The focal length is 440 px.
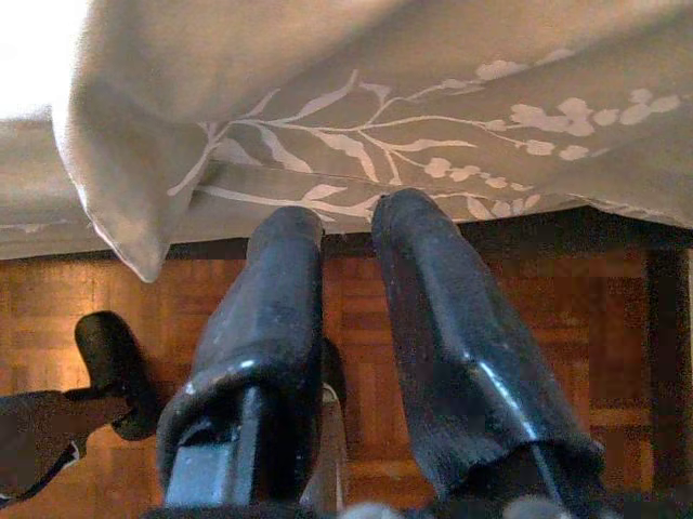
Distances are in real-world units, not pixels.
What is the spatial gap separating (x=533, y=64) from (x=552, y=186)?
10.0 centimetres

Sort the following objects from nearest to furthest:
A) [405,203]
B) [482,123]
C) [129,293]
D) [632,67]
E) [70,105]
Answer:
[405,203] → [70,105] → [632,67] → [482,123] → [129,293]

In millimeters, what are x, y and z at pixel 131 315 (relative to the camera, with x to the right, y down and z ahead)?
(-358, 103, 720)

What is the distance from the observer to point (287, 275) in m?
0.07

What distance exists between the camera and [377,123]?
0.21 m

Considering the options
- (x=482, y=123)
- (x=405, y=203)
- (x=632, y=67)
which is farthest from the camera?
(x=482, y=123)

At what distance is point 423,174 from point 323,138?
0.198 ft

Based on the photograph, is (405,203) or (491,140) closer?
(405,203)

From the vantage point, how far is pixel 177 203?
0.23 meters

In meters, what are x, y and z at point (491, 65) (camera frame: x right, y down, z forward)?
(0.056, -0.073, 0.167)

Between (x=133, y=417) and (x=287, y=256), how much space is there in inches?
29.49

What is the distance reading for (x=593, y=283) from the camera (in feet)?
2.35

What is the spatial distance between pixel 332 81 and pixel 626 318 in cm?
73.9

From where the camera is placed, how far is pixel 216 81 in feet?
0.50

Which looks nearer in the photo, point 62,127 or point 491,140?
point 62,127

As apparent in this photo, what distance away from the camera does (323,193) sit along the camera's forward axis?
0.25 metres

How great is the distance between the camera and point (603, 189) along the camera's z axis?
250 millimetres

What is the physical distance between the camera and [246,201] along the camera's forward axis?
0.25 metres

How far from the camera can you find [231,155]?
0.23 meters

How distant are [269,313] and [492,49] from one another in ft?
0.48

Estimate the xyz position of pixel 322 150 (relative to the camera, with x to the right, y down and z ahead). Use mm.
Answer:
(-13, -54, 230)

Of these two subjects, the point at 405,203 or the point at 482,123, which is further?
the point at 482,123

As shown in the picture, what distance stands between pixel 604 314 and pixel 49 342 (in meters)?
0.93
